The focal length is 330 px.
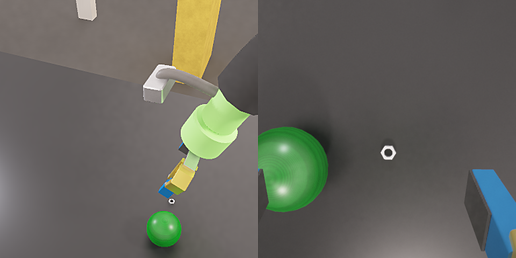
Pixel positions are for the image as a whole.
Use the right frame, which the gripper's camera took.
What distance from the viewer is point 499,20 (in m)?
0.232

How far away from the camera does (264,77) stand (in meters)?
0.244

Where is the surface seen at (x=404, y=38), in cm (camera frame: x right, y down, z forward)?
(1.3, -6.6, 23.6)

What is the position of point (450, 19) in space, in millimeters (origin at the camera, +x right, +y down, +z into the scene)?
(45, -78, 233)

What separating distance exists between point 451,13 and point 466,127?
0.083 m

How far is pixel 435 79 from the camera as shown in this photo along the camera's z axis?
238mm

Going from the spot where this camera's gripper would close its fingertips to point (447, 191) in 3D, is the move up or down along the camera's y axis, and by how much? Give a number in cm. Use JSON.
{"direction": "down", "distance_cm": 2.2}

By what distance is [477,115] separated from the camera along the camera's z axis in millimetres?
238

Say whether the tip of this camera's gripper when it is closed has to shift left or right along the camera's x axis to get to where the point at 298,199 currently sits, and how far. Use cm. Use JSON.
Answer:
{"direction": "left", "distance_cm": 4.6}

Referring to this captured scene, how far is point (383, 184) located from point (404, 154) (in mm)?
27

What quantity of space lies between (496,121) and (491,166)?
33 millimetres

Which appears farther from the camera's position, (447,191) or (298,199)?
(447,191)

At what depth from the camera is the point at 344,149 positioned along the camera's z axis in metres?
0.246

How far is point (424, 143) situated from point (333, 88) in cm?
7.9

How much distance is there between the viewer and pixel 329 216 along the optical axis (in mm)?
251

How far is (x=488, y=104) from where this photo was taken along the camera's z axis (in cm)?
23.7

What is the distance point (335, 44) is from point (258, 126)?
0.086 metres

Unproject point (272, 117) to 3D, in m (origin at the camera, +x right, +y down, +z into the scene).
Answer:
(-0.087, -0.009, 0.246)

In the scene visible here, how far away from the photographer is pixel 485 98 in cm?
23.7

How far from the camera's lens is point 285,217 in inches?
9.95

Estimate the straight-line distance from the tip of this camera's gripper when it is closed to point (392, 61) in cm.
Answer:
12.3

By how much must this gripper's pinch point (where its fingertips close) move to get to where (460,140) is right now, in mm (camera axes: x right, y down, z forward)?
(63, -16, 100)

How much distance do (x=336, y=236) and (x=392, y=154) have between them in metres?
0.078
